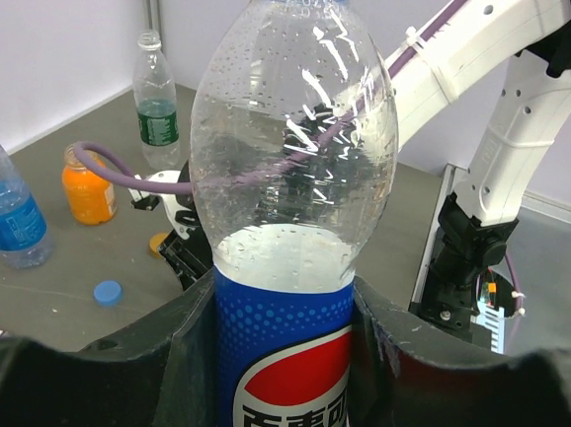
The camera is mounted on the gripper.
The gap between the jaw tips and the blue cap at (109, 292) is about 0.410 meters.
